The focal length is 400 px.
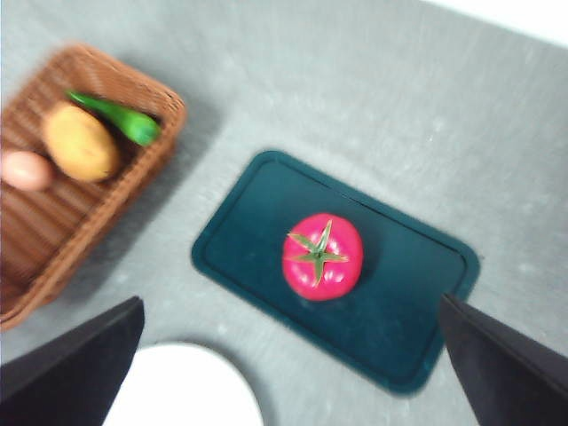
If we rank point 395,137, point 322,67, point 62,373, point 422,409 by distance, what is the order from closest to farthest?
point 62,373 → point 422,409 → point 395,137 → point 322,67

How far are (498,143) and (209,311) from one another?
0.359m

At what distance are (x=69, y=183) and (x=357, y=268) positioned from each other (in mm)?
343

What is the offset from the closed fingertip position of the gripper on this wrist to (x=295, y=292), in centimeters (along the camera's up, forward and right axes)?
(-5.2, 28.1, 0.4)

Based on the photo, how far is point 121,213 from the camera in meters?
0.442

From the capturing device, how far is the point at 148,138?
0.405m

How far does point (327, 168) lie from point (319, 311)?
158 mm

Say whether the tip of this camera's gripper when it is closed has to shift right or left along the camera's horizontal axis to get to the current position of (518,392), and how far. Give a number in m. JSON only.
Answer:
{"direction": "right", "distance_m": 0.048}

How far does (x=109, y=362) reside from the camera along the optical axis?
0.339ft

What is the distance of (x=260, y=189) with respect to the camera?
0.447 m

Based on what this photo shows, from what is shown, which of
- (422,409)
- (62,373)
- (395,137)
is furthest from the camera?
(395,137)

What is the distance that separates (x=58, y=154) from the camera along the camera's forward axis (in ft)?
1.357

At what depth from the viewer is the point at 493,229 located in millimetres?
410

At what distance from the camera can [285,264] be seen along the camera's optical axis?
0.365m

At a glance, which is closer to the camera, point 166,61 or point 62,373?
point 62,373

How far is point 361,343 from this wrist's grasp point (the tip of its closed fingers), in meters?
0.283

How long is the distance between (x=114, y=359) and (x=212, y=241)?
328mm

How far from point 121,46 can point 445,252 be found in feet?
1.578

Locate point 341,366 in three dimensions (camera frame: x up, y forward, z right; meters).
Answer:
(-0.146, 0.380, 0.047)

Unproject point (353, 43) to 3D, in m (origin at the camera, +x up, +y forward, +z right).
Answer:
(0.212, 0.503, 0.078)

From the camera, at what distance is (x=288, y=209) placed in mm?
436

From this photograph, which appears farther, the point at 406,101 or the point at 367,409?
the point at 406,101

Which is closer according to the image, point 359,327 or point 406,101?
point 359,327

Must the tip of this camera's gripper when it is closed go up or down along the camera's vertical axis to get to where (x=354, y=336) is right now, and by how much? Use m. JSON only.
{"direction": "down", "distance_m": 0.090}

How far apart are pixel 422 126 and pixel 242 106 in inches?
8.38

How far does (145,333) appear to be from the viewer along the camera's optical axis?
1.338 feet

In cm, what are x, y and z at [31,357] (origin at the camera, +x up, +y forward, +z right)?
(-3.1, 8.6, -5.6)
